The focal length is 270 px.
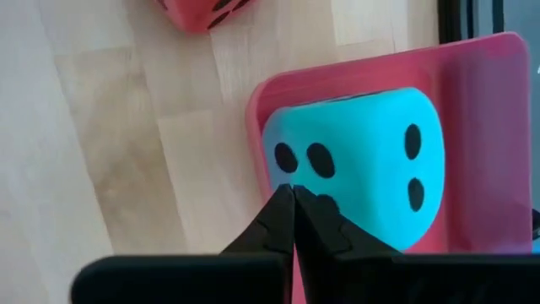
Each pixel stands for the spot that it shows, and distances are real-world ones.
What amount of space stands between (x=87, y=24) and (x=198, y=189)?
0.123 meters

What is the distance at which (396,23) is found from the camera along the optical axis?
22.0cm

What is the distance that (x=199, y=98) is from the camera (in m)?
0.188

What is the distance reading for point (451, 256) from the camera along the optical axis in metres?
0.039

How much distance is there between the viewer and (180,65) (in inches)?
7.17

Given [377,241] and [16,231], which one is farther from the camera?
[16,231]

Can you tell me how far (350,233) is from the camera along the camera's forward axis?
68 millimetres

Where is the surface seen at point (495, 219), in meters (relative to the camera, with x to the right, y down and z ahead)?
(0.196, 0.059, 0.236)

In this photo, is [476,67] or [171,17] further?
[476,67]

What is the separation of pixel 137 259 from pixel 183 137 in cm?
16.0

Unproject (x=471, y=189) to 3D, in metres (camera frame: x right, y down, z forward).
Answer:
(0.182, 0.034, 0.245)

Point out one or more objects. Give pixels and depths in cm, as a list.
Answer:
- flat red tray (472, 68): 20.9 cm
- green die (363, 160): 12.6 cm

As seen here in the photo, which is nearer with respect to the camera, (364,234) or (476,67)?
(364,234)

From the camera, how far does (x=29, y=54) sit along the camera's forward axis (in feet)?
0.522

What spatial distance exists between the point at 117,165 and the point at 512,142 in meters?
0.288

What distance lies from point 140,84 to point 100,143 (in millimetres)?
45

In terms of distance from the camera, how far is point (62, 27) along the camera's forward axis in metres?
0.162

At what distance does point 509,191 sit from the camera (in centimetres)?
22.2
